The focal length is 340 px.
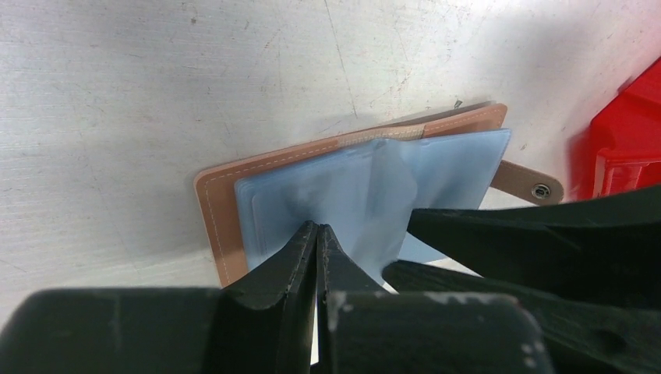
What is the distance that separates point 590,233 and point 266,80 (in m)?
0.138

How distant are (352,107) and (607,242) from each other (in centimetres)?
11.5

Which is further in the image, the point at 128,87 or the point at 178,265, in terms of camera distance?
the point at 178,265

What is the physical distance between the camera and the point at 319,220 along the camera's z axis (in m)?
0.154

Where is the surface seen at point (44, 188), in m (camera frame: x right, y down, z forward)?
(-0.083, -0.001, 0.097)

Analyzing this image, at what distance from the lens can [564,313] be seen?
112 millimetres

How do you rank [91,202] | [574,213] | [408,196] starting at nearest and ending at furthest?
[91,202] → [574,213] → [408,196]

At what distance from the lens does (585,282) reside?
5.84 inches

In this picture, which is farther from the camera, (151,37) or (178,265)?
(178,265)

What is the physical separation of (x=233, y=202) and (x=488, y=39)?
0.134 meters

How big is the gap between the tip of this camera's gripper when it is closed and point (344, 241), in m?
0.025

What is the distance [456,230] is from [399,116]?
0.202 feet

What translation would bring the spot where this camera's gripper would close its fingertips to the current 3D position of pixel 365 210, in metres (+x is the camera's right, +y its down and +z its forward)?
(0.023, -0.007, 0.017)

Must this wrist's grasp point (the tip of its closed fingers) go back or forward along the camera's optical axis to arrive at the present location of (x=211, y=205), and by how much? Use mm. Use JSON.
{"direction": "back", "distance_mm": 22}

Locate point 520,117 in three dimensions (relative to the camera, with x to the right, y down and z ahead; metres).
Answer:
(0.117, -0.045, 0.205)

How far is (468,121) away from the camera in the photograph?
173 millimetres

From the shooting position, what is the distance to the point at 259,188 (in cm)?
12.9

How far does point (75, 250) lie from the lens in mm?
113

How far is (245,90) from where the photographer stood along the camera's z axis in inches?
4.34

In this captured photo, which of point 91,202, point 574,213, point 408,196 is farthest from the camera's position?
point 408,196

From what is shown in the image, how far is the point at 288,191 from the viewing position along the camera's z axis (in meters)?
0.137

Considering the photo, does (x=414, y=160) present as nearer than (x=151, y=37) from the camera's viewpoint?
No

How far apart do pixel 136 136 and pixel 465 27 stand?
0.437 feet

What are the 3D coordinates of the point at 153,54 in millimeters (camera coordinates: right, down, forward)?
(-48, -37, 91)

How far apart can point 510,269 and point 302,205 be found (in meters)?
0.108

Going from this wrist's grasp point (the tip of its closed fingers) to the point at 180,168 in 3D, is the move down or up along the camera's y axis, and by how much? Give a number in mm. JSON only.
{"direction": "up", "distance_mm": 25}

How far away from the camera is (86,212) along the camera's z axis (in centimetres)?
10.7
